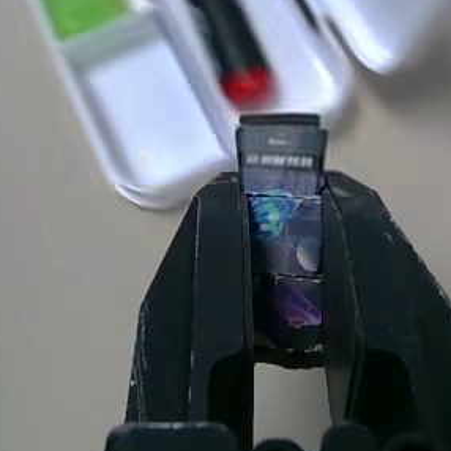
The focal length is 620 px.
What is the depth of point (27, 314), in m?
0.187
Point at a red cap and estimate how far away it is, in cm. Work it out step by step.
Location: (249, 87)
Opposite edges: (225, 93), (273, 83)
Size in the image = sqrt((273 - 225)**2 + (93 - 83)**2) = 49 px
Physical size ~ 1.6 cm
Distance = focal length * physical size / size in the image = 620 * 1.6 / 49 = 20.2 cm
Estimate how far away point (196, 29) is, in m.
0.215
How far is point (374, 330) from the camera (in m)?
0.081
